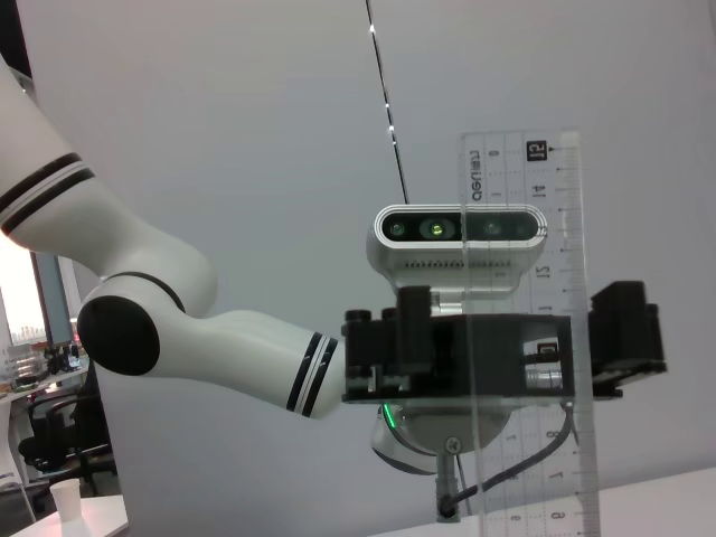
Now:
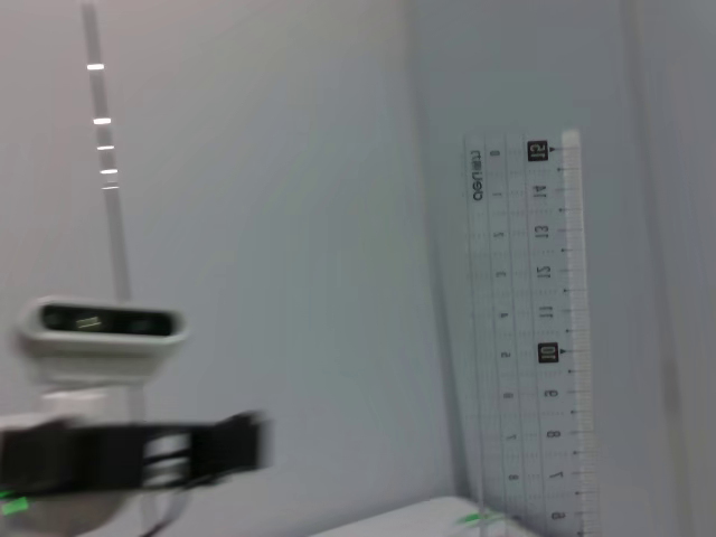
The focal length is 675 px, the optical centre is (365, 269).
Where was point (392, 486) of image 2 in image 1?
[677, 446]
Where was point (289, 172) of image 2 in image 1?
[550, 115]
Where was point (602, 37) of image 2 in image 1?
out of view
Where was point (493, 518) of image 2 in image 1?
out of view
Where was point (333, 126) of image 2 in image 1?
[599, 59]
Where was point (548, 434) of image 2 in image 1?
out of view
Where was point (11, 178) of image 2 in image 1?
[292, 147]
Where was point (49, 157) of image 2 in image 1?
[322, 124]
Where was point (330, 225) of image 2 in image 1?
[598, 167]
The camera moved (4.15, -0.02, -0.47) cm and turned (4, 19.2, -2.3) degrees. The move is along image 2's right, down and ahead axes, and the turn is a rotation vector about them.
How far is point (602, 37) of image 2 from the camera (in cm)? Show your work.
Match in image 1: out of view, so can't triangulate
Depth by eye ≈ 61.6 cm
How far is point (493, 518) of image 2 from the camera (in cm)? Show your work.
Match in image 1: out of view, so can't triangulate
Depth by eye ≈ 81.1 cm
